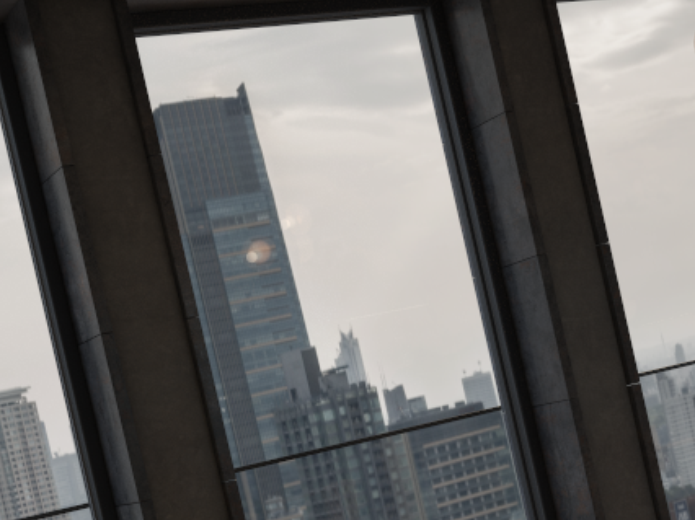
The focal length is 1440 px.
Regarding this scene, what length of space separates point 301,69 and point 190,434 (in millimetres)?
1659

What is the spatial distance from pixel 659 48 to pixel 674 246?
3.04 ft

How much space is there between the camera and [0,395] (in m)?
5.08

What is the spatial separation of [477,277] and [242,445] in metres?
1.33

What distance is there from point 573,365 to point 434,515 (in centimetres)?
84

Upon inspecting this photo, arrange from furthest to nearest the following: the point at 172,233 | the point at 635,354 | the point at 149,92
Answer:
1. the point at 635,354
2. the point at 149,92
3. the point at 172,233

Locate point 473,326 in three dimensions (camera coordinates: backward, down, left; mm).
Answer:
(-6107, 283, -531)

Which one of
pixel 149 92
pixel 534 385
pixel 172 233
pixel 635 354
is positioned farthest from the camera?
pixel 635 354

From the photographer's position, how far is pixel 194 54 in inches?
226

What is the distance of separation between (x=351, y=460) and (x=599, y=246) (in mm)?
1404

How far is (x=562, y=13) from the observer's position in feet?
21.9

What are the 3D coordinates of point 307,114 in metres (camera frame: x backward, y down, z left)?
(-5.93, -0.57, 0.16)

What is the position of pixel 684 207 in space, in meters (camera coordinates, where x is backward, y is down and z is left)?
(-6.79, -0.23, -1.54)

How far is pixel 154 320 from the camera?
16.8 feet

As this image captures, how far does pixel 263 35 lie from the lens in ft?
19.4

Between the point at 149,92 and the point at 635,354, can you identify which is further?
the point at 635,354

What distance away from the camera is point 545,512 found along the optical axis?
6041mm

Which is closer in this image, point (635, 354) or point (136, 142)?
point (136, 142)

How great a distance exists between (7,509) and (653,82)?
11.8 ft

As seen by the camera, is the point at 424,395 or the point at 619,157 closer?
the point at 424,395

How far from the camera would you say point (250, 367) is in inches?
219

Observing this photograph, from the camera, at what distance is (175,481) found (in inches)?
198

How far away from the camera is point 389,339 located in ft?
19.3
